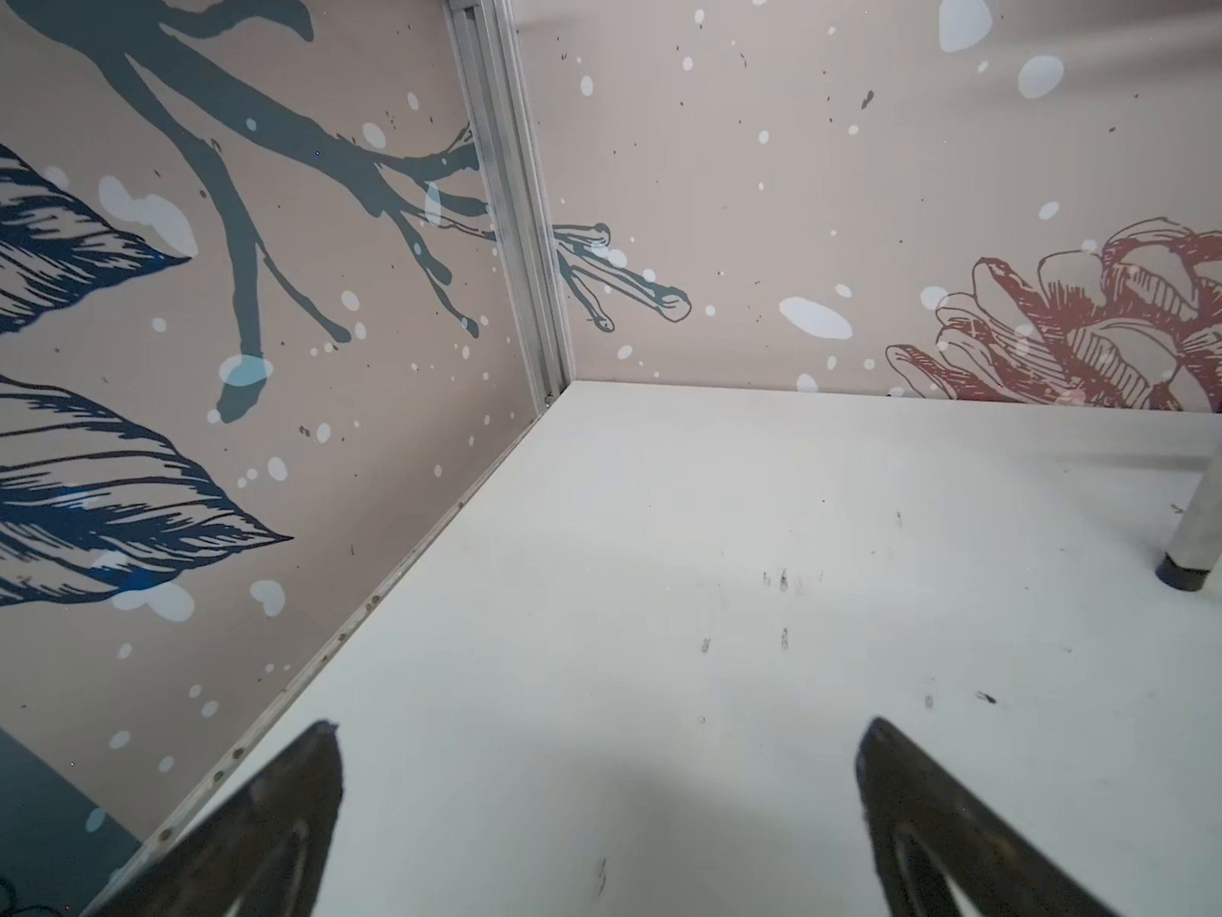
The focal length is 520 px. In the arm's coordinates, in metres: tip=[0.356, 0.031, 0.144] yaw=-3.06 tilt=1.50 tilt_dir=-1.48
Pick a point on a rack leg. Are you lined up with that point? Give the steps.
Rack leg: pixel (1206, 509)
Going straight down, the gripper lands: below the image
Gap right in the image ≈ 0.273 m
Gap up in the image ≈ 0.130 m
Image right, in the arm's axes = (cos(yaw), sin(yaw)) = (cos(-3.06), sin(-3.06)) = (-0.997, -0.082)
Image up, in the arm's axes = (-sin(yaw), cos(yaw)) = (0.082, -0.997)
Move = gap right · image right + gap up · image up = 0.273 · (-0.997, -0.082) + 0.130 · (0.082, -0.997) = (-0.262, -0.152) m
New position = tip + move = (0.356, 0.031) + (-0.262, -0.152) = (0.094, -0.121) m
Distance to move = √((-0.262)² + (-0.152)²) = 0.303 m
Lined up (within 0.02 m)? 0.303 ≥ 0.02, so no
